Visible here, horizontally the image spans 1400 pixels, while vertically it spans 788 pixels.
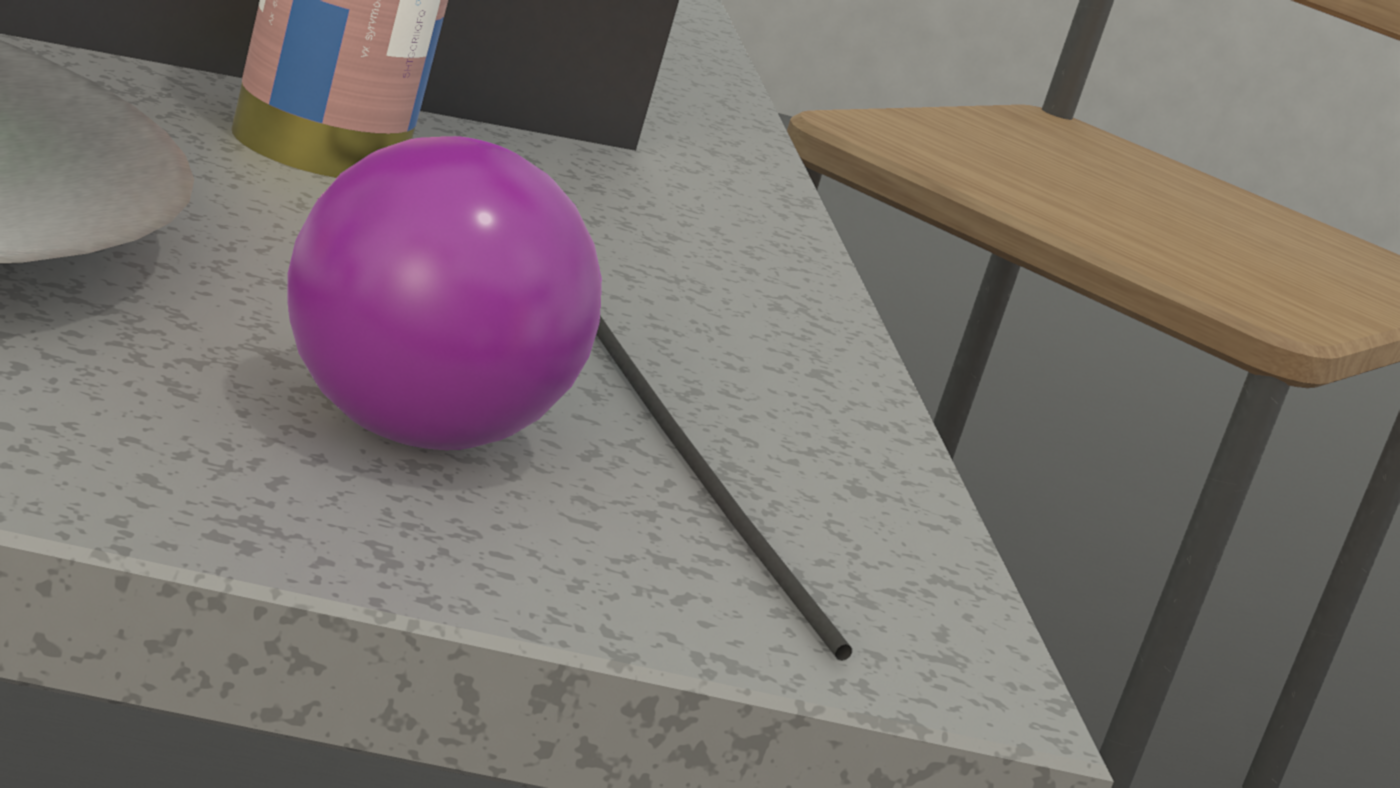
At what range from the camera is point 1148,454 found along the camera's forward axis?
2.73 meters

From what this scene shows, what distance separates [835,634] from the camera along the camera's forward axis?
1.527 feet

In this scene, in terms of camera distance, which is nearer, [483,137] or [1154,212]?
[483,137]

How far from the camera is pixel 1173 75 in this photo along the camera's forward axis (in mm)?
3956

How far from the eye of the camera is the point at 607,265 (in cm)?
66.6

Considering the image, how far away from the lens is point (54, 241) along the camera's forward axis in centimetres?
51.1

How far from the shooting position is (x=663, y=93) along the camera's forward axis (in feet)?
2.93

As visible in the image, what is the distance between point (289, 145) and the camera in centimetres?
66.5

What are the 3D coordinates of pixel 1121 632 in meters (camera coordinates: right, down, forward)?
(0.397, 0.225, 2.194)

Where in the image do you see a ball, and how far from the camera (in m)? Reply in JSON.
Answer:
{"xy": [444, 293], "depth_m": 0.464}

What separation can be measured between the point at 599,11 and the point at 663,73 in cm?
15.6

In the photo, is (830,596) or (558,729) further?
(830,596)

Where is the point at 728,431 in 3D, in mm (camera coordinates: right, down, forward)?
(7, 9, 567)

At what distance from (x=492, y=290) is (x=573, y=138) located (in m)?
0.33

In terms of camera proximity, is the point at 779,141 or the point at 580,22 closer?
the point at 580,22

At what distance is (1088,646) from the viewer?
7.019 ft

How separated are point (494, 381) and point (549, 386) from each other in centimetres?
1.5

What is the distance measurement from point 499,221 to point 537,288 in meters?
0.02
